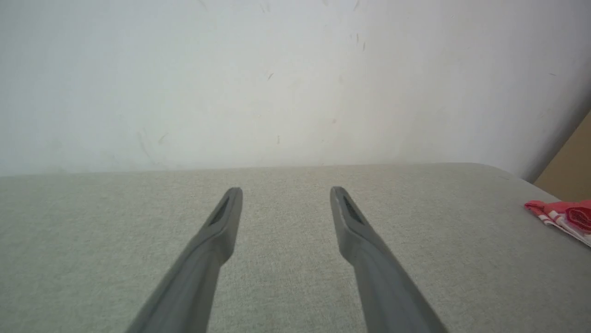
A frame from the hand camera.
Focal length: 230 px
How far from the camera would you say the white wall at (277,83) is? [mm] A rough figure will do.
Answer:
approximately 425 mm
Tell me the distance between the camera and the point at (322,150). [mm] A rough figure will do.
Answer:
approximately 532 mm
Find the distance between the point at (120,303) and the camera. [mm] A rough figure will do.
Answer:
approximately 157 mm
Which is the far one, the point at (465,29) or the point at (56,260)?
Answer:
the point at (465,29)
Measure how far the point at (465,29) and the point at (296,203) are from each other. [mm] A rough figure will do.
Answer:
approximately 525 mm
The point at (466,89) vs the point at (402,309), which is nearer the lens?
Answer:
the point at (402,309)
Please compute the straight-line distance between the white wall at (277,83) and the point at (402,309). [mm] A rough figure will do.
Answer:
approximately 417 mm
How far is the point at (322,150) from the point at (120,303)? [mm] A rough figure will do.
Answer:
approximately 438 mm
